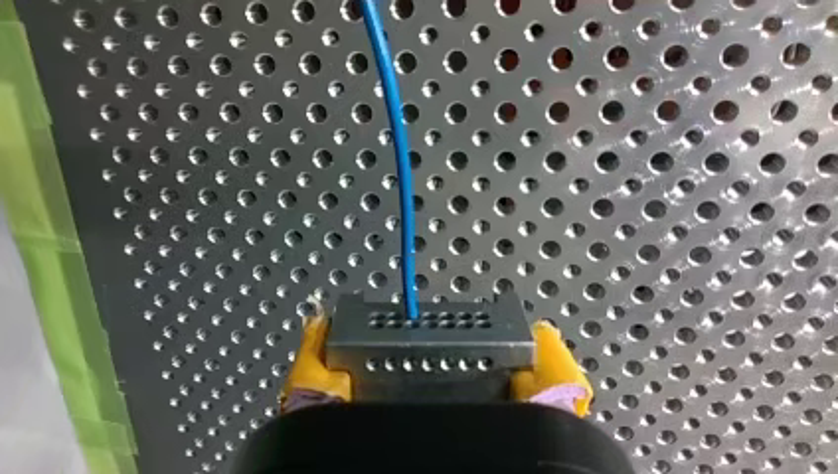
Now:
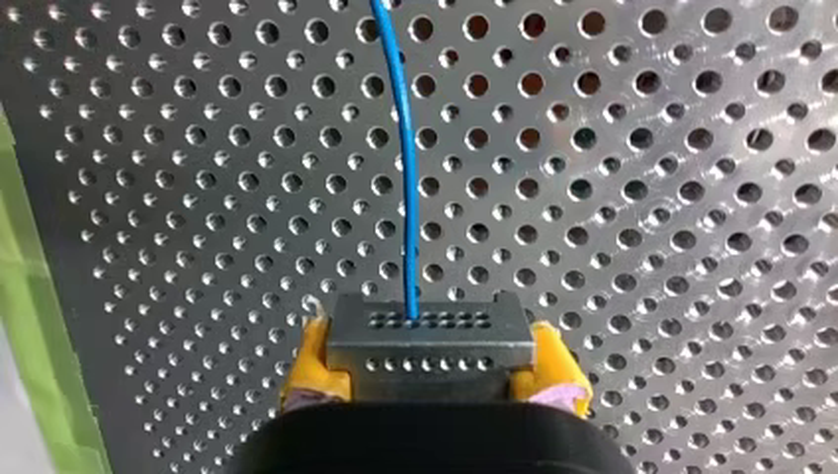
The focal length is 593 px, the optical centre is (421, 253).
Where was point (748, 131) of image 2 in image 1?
[772, 103]
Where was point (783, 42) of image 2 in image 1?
[809, 15]
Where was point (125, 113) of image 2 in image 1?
[160, 92]
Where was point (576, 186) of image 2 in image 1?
[602, 160]
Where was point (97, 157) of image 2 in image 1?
[132, 134]
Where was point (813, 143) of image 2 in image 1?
[835, 114]
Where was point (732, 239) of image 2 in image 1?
[755, 211]
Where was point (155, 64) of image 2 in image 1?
[190, 41]
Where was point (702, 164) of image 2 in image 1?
[727, 137]
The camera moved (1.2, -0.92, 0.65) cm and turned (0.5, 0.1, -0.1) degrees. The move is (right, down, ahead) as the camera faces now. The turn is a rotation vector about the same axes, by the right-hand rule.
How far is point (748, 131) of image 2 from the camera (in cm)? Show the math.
Match in image 1: (772, 103)
Lens distortion: small
Corrected for the turn = (772, 103) rotated by (-0.5, -0.1, 0.1) degrees = (770, 109)
Disparity in x = 770 − 748 = 22 px
Pixels from centre = 770 − 421 = 349 px
Depth = (focal length × move right − pixels from centre × move ahead) ÷ disparity = (593 × 1.2 − 349 × 0.65) ÷ 22 = (711.6 − 226.85) ÷ 22 = 484.75 ÷ 22 = 22.0 cm
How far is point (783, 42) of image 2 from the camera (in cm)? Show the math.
Match in image 1: (809, 15)
Lens distortion: small
Corrected for the turn = (809, 15) rotated by (-0.5, -0.1, 0.1) degrees = (807, 22)
Disparity in x = 807 − 783 = 24 px
Pixels from centre = 807 − 421 = 386 px
Depth = (focal length × move right − pixels from centre × move ahead) ÷ disparity = (593 × 1.2 − 386 × 0.65) ÷ 24 = (711.6 − 250.9) ÷ 24 = 460.7 ÷ 24 = 19.2 cm
